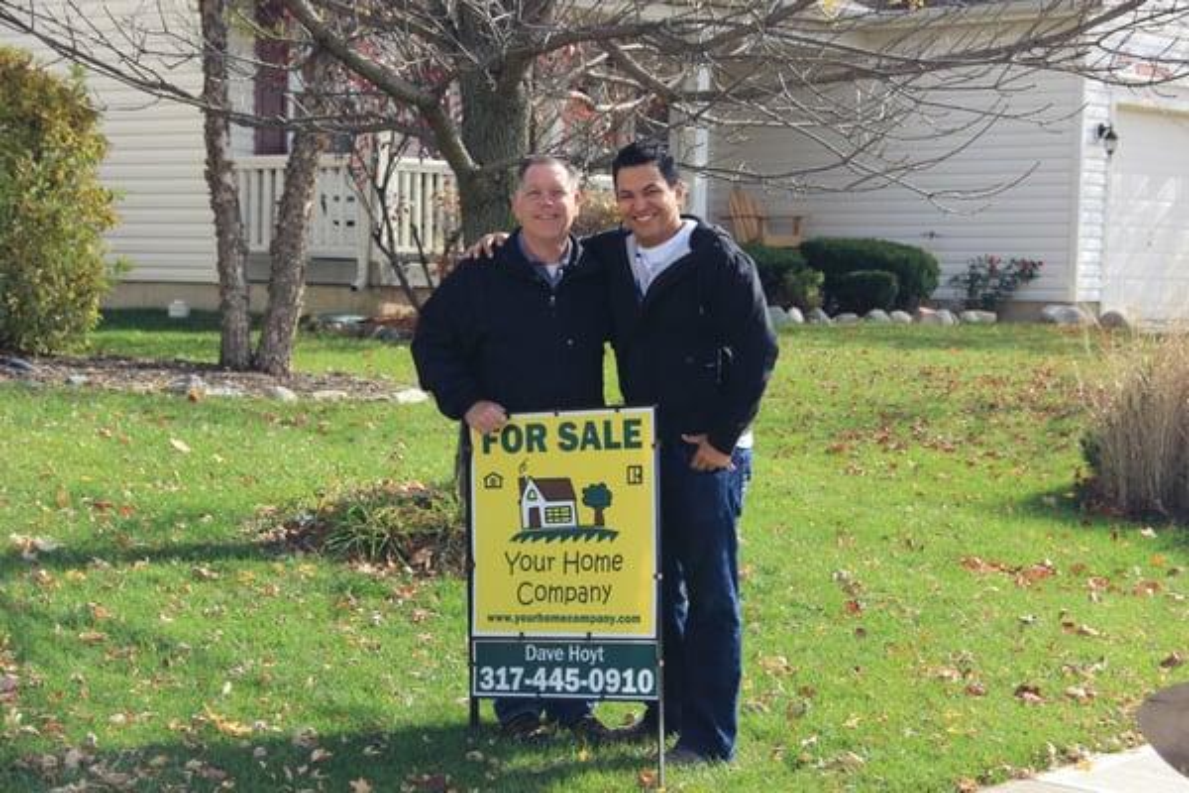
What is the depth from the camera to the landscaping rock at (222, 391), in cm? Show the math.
Opposite edges: (204, 391), (243, 393)
Actual span across the line of sight ≈ 27.4 cm
Apparent span = √((243 − 204)² + (393 − 391)²) = 39 px
Focal length ≈ 1670 px
Depth = focal length × actual span ÷ apparent span = 1670 × 27.4 ÷ 39 = 1173.3 cm
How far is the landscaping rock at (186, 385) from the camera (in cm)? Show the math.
Opposite edges: (167, 383), (207, 388)
Actual span across the line of sight ≈ 27.7 cm
Apparent span = √((207 − 167)² + (388 − 383)²) = 40 px
Depth = focal length × actual span ÷ apparent span = 1670 × 27.7 ÷ 40 = 1156.5 cm
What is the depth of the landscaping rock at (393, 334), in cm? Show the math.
Opposite edges: (375, 333), (411, 337)
Actual span across the line of sight ≈ 35.4 cm
Apparent span = √((411 − 375)² + (337 − 333)²) = 36 px
Depth = focal length × actual span ÷ apparent span = 1670 × 35.4 ÷ 36 = 1642.2 cm
